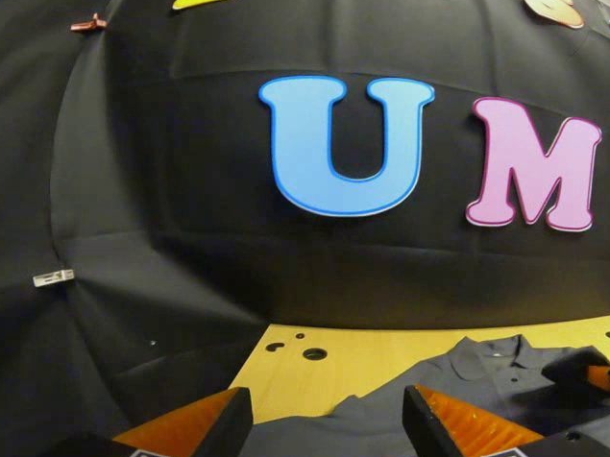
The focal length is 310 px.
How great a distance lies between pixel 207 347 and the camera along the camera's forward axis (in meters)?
0.694

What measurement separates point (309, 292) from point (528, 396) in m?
0.530

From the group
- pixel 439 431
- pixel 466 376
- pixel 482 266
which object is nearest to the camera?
pixel 439 431

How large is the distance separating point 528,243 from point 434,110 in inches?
15.50

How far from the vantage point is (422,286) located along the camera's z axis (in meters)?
0.634

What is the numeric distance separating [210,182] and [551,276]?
0.832 m

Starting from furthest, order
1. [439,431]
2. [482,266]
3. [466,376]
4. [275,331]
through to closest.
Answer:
[275,331] → [482,266] → [466,376] → [439,431]

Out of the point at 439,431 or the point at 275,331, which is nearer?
the point at 439,431

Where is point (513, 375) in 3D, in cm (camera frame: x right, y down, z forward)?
(41.3, 32.5, 43.9)

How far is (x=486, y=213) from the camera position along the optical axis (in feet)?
1.824

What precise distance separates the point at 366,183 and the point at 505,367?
0.521 m

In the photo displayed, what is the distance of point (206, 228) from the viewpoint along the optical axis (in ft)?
2.110

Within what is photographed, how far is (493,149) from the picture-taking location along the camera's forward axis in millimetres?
519

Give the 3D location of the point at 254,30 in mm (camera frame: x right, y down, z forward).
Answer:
(-115, -479, 518)

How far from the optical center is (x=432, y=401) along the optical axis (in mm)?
107

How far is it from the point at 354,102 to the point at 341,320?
551 millimetres

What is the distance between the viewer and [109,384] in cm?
51.0

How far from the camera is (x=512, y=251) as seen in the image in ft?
1.883

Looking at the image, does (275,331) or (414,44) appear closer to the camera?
(414,44)

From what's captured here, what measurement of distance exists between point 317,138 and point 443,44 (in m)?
0.365

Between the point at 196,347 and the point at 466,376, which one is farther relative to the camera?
the point at 196,347

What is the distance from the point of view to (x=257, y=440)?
1.087 feet

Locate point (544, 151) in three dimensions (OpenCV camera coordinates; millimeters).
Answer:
(506, -205, 496)
